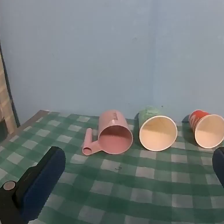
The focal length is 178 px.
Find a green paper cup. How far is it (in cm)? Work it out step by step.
Location: (156, 131)
Endpoints: (139, 129), (176, 127)
Apparent span = √((176 - 139)² + (129 - 127)²) = 37 px
True span ≈ 8.5 cm
Distance = focal length · true span / apparent span = 178 · 8.5 / 37 = 40.9 cm
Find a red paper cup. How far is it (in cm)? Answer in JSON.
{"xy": [208, 130], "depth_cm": 42.3}
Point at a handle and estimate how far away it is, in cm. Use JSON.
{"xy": [88, 141], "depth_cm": 37.9}
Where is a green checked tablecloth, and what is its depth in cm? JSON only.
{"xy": [127, 190], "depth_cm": 27.8}
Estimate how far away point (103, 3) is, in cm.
44.9
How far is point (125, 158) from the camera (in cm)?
36.4
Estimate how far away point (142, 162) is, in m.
0.353
